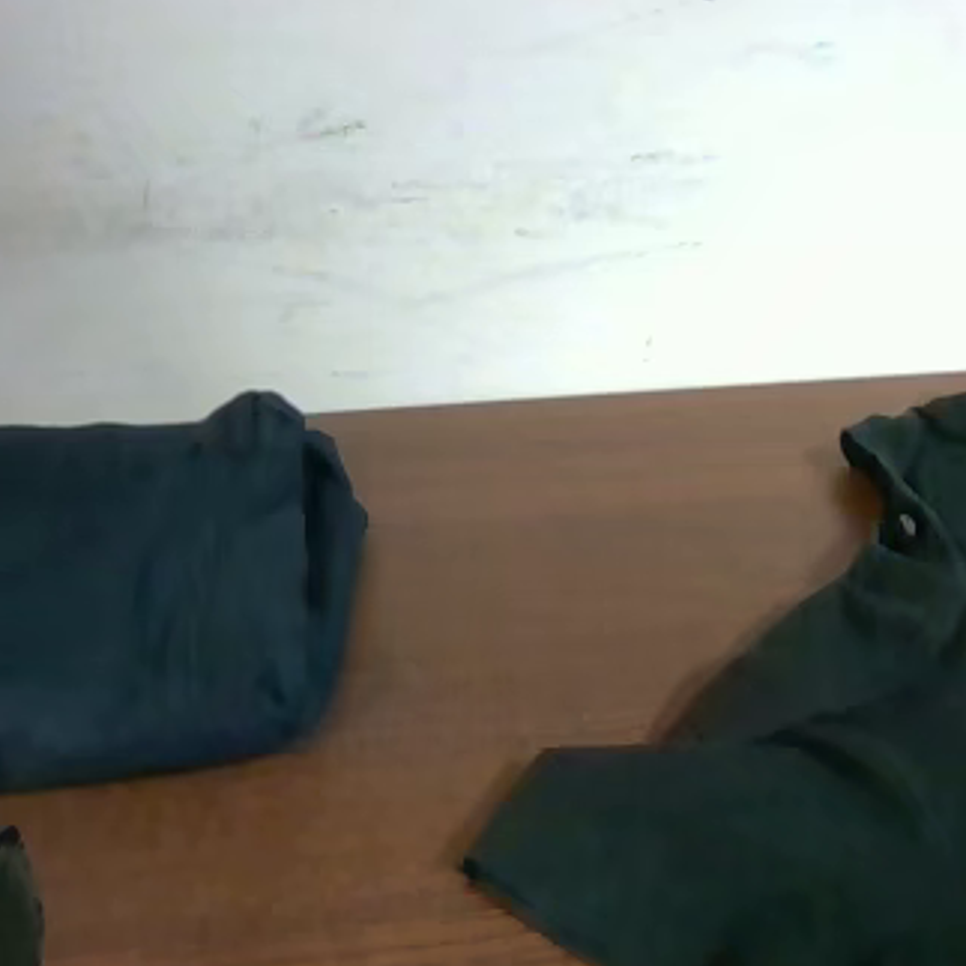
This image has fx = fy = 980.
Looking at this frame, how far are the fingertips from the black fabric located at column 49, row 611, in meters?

Approximately 0.328 meters.

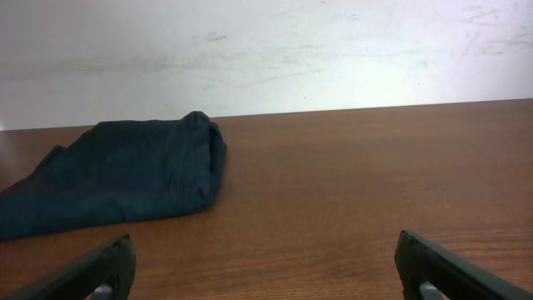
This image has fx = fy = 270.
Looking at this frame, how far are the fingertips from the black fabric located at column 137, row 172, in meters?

Approximately 0.330 meters.

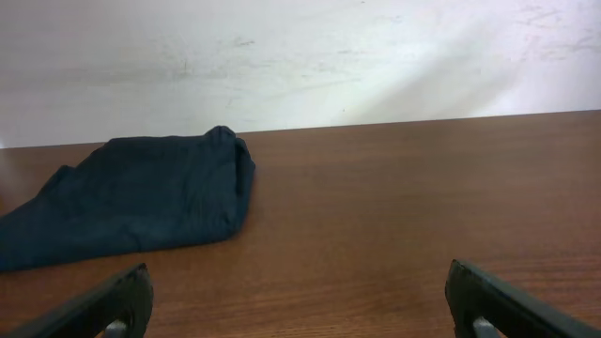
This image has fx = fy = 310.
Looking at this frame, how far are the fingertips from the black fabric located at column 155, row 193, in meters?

Approximately 0.331 meters.

